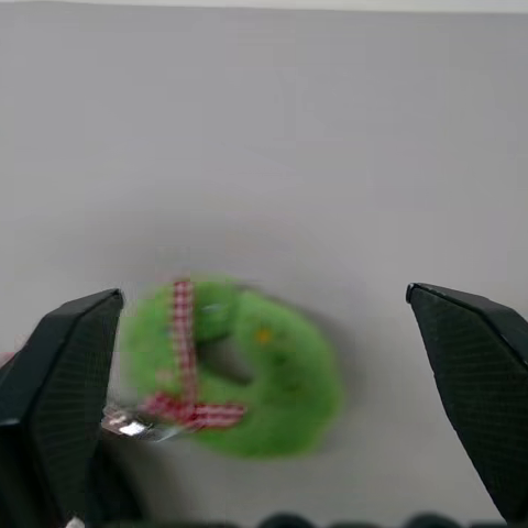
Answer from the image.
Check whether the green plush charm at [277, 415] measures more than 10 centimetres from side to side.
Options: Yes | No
No
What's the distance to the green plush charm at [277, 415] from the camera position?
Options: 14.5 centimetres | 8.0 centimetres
14.5 centimetres
